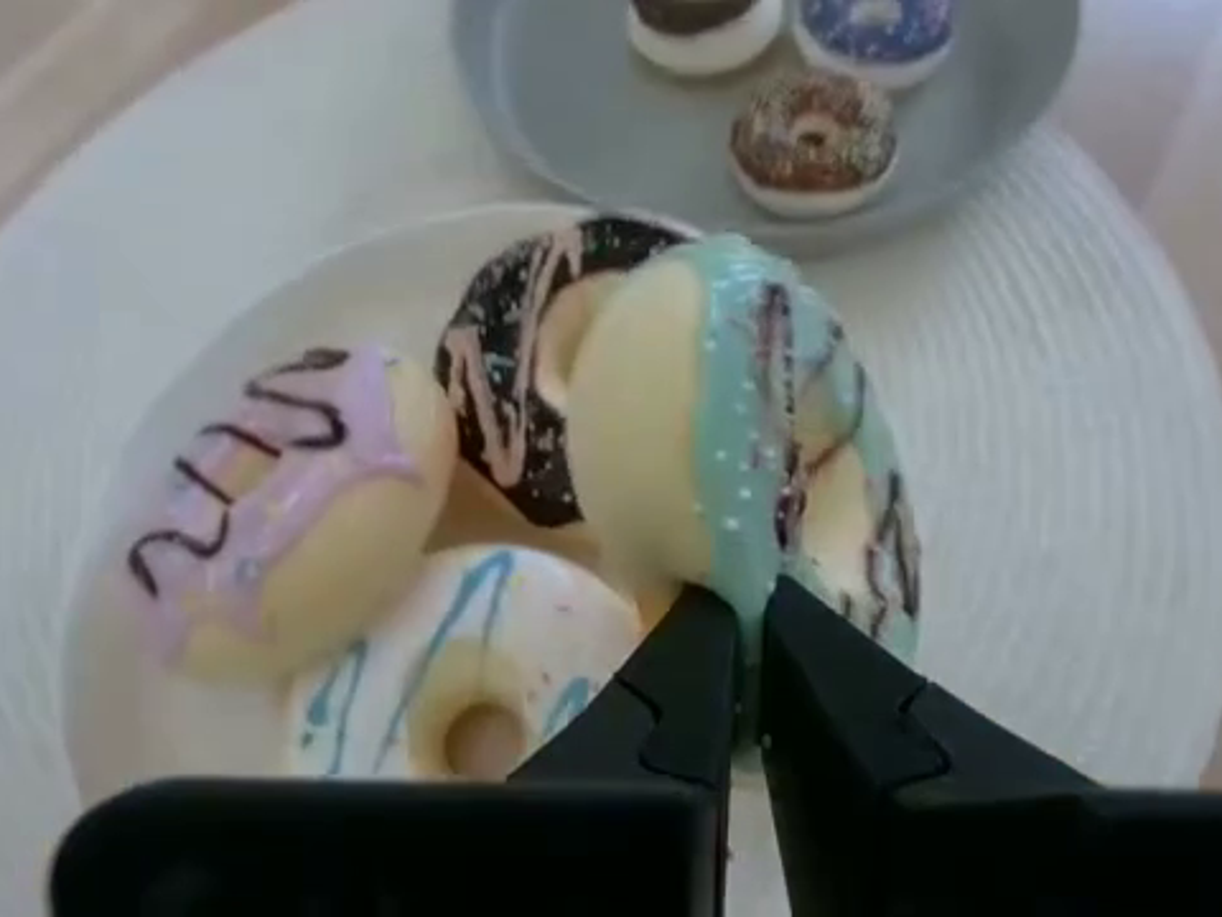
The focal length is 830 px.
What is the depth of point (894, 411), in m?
0.219
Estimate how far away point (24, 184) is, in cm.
26.7
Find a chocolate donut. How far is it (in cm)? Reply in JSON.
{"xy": [490, 355], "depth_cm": 19.1}
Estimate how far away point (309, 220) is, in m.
0.254
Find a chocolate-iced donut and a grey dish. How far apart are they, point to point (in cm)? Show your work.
Chocolate-iced donut: pixel (813, 128), depth ≈ 23.7 cm
Grey dish: pixel (614, 128), depth ≈ 26.1 cm
Gap across the image ≈ 5.9 cm
Depth gap = 26.1 − 23.7 = 2.4 cm
Total distance = √(gap across the image² + depth gap²) = √(5.9² + 2.4²) = 6.4 cm
